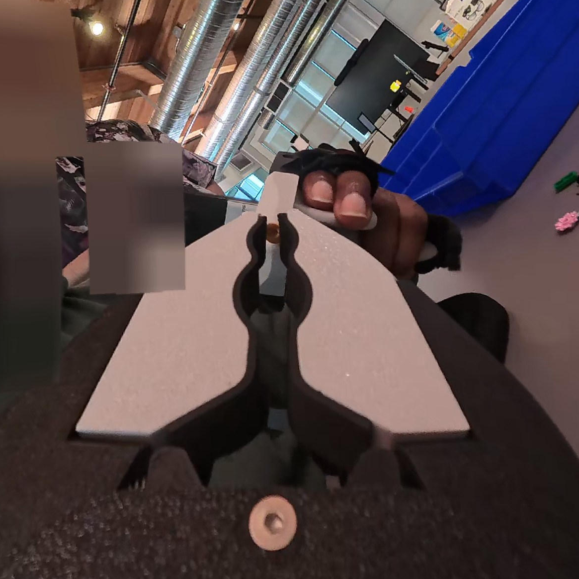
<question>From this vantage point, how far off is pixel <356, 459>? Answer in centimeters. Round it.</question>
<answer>7 centimeters</answer>
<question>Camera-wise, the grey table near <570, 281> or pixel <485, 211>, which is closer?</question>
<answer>the grey table near <570, 281></answer>
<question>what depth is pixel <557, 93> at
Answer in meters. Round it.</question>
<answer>0.38 meters</answer>
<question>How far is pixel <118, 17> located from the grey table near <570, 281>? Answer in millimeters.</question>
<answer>4500 millimeters</answer>
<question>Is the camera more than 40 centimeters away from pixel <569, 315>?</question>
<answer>nope</answer>
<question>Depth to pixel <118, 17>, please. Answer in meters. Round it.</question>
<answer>3.45 meters</answer>
